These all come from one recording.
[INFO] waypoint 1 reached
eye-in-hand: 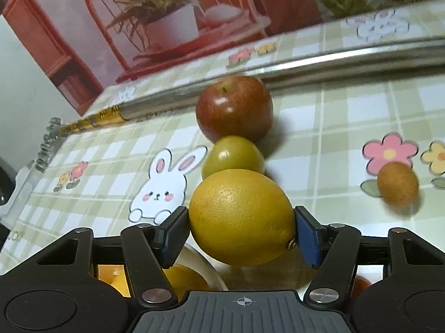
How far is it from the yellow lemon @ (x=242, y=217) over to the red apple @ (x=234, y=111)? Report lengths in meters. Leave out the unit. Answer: 0.122
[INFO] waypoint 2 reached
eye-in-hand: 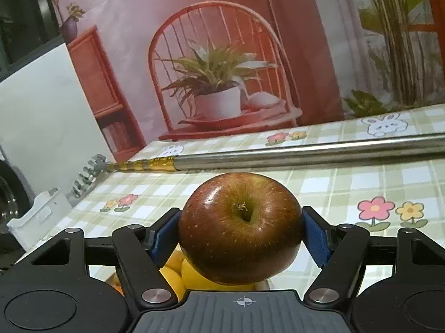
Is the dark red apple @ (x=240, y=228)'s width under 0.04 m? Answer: no
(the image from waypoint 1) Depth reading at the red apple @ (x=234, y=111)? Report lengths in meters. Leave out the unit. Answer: 0.225
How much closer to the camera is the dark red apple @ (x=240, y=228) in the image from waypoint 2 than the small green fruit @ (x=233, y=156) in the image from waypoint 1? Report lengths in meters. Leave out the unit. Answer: 0.083
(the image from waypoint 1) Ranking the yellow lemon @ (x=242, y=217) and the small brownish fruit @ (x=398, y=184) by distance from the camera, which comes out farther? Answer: small brownish fruit
